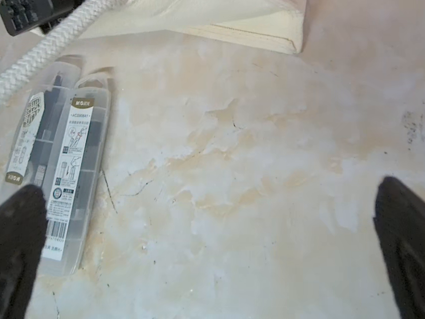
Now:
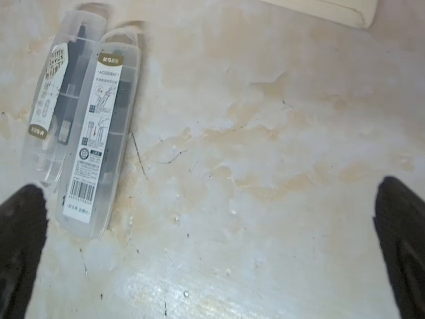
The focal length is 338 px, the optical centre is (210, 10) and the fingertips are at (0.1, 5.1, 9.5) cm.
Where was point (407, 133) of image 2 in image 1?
[335, 140]
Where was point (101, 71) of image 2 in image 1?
[74, 114]
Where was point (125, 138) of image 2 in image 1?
[96, 176]
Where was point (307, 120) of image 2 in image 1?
[254, 139]
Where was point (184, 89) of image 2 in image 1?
[149, 124]
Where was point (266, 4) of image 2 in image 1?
[217, 41]
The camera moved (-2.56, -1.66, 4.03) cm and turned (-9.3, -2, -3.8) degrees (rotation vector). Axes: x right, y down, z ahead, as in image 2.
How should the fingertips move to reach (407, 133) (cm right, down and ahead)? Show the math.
Same point in image 1: (335, 140)
Lens distortion: small
With the camera's turn undone = (335, 140) rotated by (9.3, 2, 3.8) degrees = (335, 89)
Shift in x = 335 - 407 = -72 px
Pixels from centre = 335 - 210 = 125 px
Depth = (focal length · move right - pixels from centre · move ahead) / shift = (338 · (-2.56) - 125 · 4.03) / (-72) = (-865.28 - 503.75) / (-72) = -1369.03 / (-72) = 19.0 cm
Right of the camera ≈ 11.1 cm
Down from the camera ≈ 6.5 cm
From the fingertips = (right, down, depth) - fingertips = (11.1, 6.5, 19.0) - (0.1, 5.1, 9.5) = (11.0, 1.4, 9.5) cm
Between the fingers? no
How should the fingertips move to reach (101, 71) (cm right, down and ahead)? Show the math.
Same point in image 1: (74, 114)
Lens distortion: small, but non-square pixels can throw off triangulation
Depth by eye ≈ 26.7 cm
Right of the camera ≈ -8.6 cm
Down from the camera ≈ 4.5 cm
From the fingertips = (right, down, depth) - fingertips = (-8.6, 4.5, 26.7) - (0.1, 5.1, 9.5) = (-8.7, -0.6, 17.2) cm
Between the fingers? no
